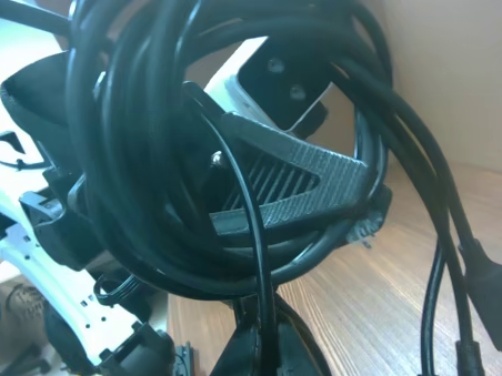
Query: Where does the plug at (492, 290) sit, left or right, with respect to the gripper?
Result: right
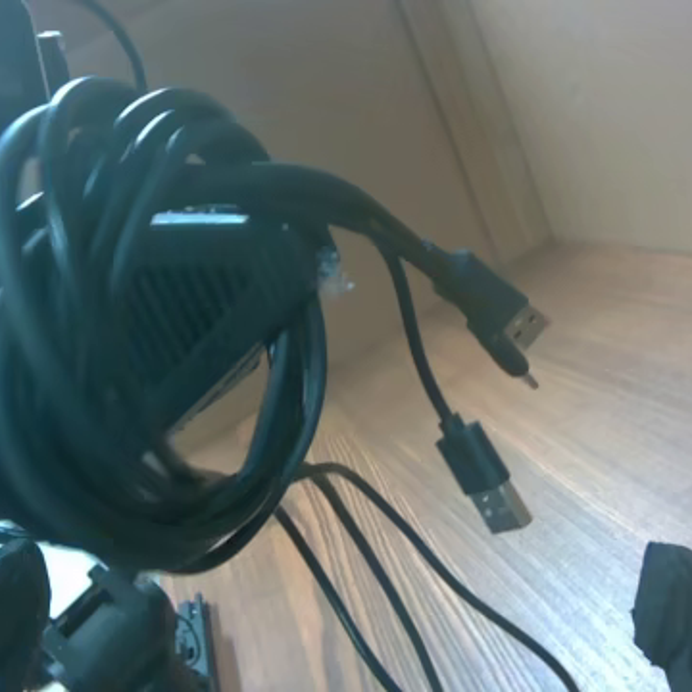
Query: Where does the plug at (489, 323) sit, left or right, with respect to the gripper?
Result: right
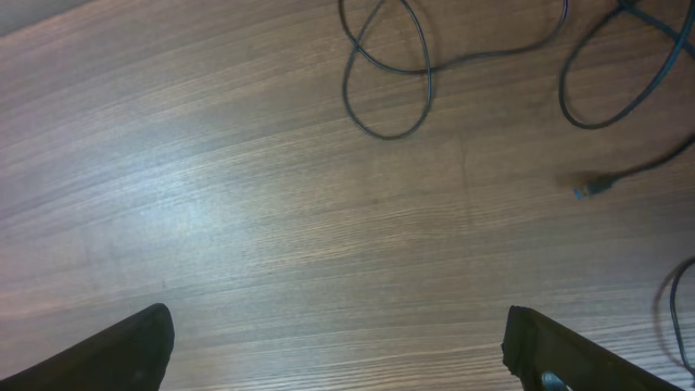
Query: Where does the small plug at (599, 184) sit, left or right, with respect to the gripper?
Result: right
